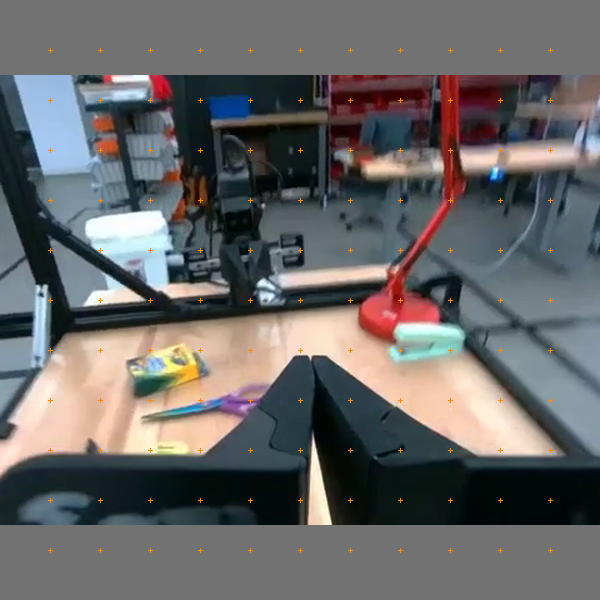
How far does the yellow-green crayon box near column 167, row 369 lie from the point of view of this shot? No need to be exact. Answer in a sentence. That's 0.6 meters.
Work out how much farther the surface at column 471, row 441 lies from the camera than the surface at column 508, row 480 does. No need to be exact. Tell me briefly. Around 0.5 meters, I think.
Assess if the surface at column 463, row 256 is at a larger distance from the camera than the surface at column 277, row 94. no
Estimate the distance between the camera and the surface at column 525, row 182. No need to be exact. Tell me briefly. Depth: 4.0 meters.
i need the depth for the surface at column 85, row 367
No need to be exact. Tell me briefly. Estimated at 0.7 meters.
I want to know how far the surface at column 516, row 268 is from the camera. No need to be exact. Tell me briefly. Estimated at 2.9 meters.
